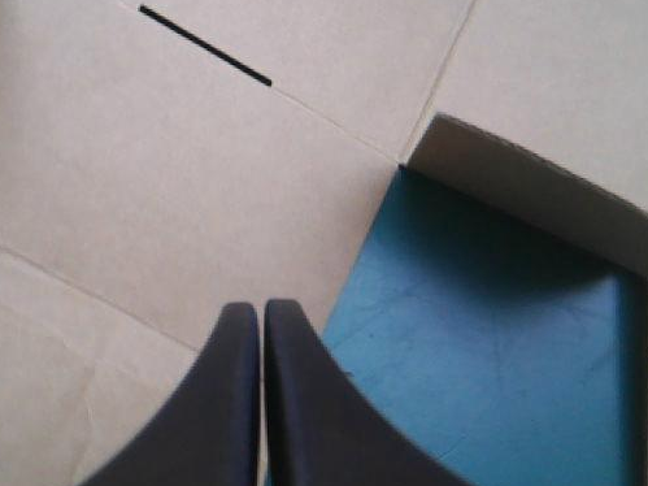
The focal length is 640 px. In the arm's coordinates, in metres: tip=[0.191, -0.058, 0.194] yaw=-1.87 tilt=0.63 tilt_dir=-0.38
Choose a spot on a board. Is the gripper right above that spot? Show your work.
Board: at (170, 160)
Spot straight below the gripper: (242, 350)
Gap right in the picture ~ -0.027 m
Gap up in the picture ~ 0.075 m
Picture right, in the arm's axes = (cos(yaw), sin(yaw)) = (cos(-1.87), sin(-1.87)) = (-0.295, -0.956)
Picture up, in the arm's axes = (-sin(yaw), cos(yaw)) = (0.956, -0.295)
Move = gap right * picture right + gap up * picture up = -0.027 * (-0.295, -0.956) + 0.075 * (0.956, -0.295) = (0.080, 0.004) m
Target = tip + move = (0.191, -0.058) + (0.080, 0.004) = (0.271, -0.054) m
Distance to move = sqrt(0.080**2 + 0.004**2) = 0.080 m
Lined up (within 0.02 m)? 0.080 >= 0.02, so no
